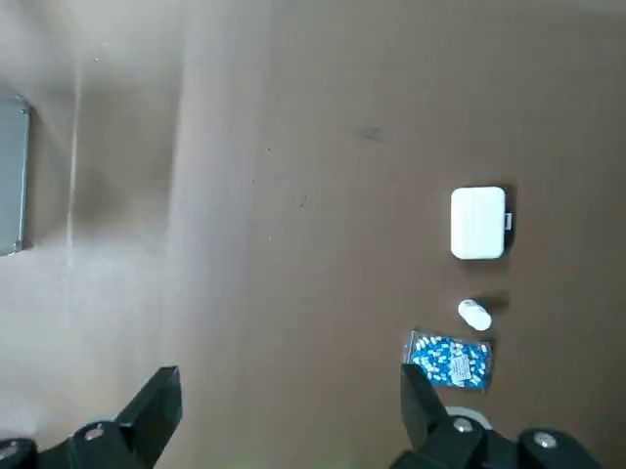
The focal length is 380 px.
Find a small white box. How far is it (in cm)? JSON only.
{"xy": [476, 207], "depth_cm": 56.2}
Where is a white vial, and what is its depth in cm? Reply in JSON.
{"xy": [474, 315], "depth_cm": 57.3}
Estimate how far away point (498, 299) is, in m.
0.61
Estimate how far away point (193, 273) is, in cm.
62.4
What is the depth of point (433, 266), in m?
0.61
